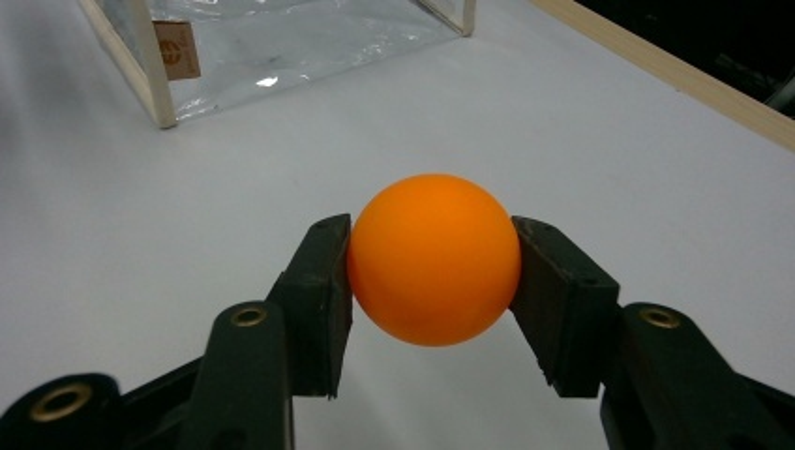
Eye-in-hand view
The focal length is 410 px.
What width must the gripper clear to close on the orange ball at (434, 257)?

roughly 0.036 metres

